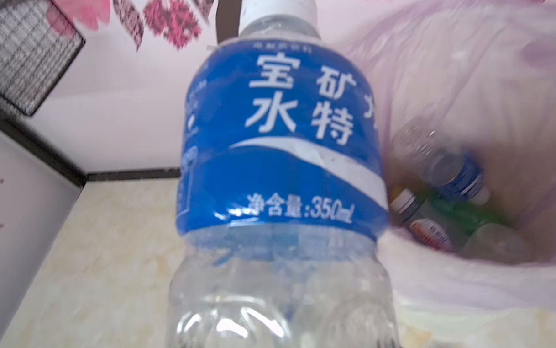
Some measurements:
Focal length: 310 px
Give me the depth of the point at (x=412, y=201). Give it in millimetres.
434

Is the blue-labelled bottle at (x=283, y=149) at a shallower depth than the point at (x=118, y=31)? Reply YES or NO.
YES

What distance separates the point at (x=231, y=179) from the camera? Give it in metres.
0.067

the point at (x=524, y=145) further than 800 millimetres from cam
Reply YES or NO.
NO

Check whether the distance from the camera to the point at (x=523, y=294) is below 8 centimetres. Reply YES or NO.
NO

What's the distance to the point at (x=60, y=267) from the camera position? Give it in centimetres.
68.0

